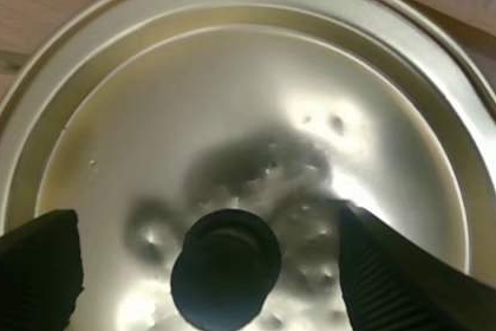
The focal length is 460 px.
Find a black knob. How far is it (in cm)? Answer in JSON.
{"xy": [223, 270], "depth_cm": 10.5}
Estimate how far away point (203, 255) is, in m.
0.106
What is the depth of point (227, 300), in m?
0.104
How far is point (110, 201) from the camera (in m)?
0.139
